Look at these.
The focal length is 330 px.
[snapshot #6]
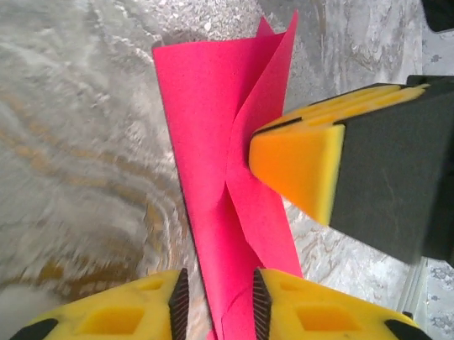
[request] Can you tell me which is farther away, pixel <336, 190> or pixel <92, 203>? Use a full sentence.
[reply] Of pixel <336, 190> and pixel <92, 203>, the one sitting further away is pixel <336, 190>.
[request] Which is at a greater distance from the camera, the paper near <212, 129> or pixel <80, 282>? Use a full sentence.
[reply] Of the two, the paper near <212, 129> and pixel <80, 282>, the farther is the paper near <212, 129>.
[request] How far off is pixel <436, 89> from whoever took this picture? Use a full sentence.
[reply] Looking through the camera, pixel <436, 89> is about 10.7 cm away.
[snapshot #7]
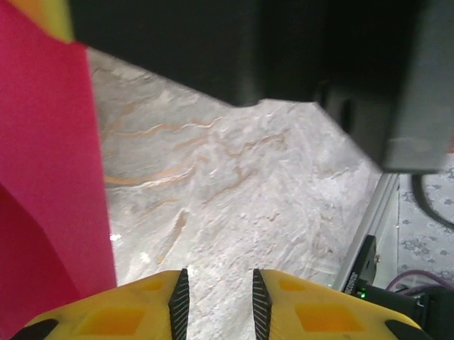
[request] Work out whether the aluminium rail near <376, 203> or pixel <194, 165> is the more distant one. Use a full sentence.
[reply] Between the aluminium rail near <376, 203> and pixel <194, 165>, the more distant from the lens is the aluminium rail near <376, 203>.
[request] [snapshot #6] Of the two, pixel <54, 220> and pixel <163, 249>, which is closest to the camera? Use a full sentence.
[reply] Of pixel <163, 249> and pixel <54, 220>, the one nearer the lens is pixel <54, 220>.
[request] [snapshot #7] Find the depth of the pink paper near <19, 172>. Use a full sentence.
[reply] The distance between the camera and the pink paper near <19, 172> comes out to 8.4 cm.
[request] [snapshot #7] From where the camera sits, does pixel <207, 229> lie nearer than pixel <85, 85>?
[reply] no
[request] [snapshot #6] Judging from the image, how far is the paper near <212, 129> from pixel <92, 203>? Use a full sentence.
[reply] The vector from the paper near <212, 129> to pixel <92, 203> has a length of 5.0 cm.
